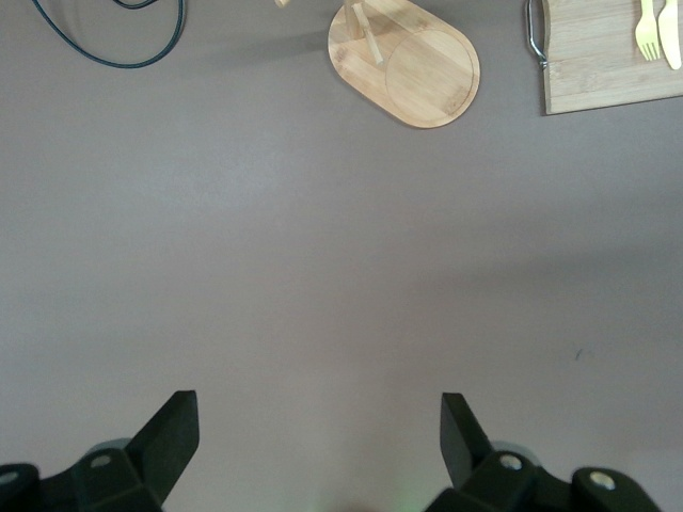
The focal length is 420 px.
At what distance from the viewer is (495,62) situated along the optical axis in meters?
0.564

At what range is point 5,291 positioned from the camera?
0.662 meters

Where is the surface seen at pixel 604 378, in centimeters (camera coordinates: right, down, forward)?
(39.9, 18.1, 63.0)

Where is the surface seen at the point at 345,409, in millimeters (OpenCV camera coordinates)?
(1, 238, 663)

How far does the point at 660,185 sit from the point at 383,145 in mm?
394

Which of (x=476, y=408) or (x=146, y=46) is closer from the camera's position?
(x=146, y=46)

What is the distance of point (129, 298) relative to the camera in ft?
2.140

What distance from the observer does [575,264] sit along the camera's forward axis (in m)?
0.604

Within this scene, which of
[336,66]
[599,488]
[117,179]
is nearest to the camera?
[599,488]

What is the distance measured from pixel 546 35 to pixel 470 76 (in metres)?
0.108

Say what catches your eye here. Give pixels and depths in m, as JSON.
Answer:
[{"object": "rack", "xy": [406, 64], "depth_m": 0.563}]

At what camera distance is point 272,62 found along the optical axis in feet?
1.906

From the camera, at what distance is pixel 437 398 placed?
0.651 m

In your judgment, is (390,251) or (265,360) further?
(265,360)

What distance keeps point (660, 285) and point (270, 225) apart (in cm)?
58.1

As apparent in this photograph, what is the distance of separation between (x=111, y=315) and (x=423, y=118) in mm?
567

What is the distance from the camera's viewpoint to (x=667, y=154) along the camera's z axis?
0.571 meters

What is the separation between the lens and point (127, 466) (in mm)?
109
